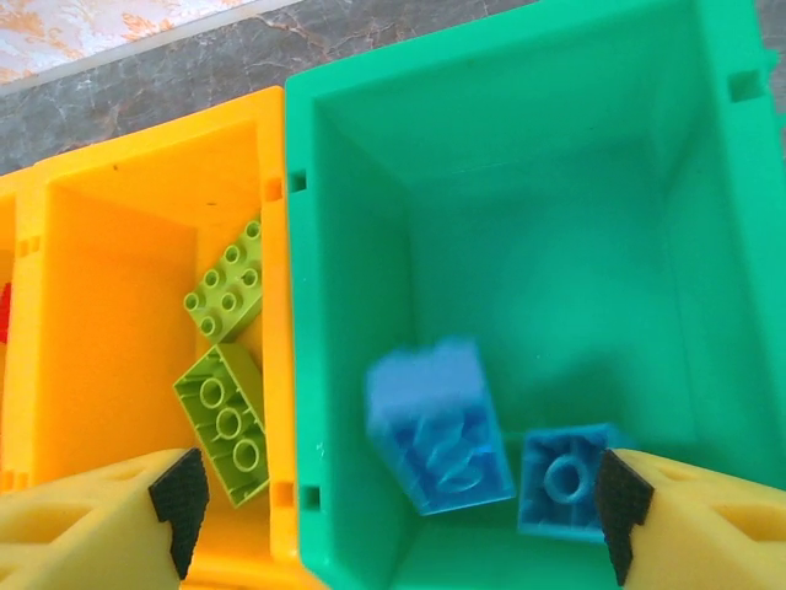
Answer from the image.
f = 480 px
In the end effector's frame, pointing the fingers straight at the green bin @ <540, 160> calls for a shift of 55mm to the right and 37mm up.
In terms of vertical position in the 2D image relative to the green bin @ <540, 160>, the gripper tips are further down.
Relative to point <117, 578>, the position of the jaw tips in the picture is higher.
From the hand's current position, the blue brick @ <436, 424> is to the right.
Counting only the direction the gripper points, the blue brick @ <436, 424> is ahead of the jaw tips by 43mm.
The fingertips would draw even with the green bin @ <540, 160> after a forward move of 120mm.
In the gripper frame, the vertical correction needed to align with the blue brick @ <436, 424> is 26mm down.
